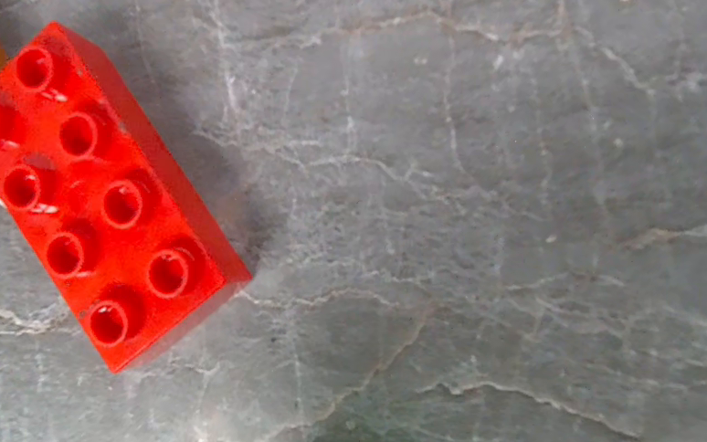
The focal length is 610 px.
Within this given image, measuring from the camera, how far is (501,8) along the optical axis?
0.138 m

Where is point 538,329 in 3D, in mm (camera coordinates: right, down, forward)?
(40, 22, 133)

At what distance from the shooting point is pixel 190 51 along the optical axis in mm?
147

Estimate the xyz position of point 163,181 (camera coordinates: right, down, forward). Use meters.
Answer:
(-0.040, -0.007, 0.128)

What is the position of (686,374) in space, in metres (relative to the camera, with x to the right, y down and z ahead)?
(0.069, 0.031, 0.128)

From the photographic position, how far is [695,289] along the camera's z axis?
0.129 meters

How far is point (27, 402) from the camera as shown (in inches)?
5.82

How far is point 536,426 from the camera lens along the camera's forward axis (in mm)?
132

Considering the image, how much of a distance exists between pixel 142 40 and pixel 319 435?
0.315ft

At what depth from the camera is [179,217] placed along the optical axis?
0.411 ft

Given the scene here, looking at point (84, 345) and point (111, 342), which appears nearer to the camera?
point (111, 342)

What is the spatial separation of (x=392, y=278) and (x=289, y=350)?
2.8 cm

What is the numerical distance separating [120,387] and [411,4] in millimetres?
107

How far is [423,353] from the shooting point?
13.6 cm

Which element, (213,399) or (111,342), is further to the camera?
(213,399)

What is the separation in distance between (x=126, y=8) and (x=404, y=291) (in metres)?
0.091

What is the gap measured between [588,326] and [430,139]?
5.1 centimetres

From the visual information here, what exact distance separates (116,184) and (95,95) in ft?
0.064

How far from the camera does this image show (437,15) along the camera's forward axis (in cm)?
13.9

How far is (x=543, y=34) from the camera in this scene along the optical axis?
13.6 cm
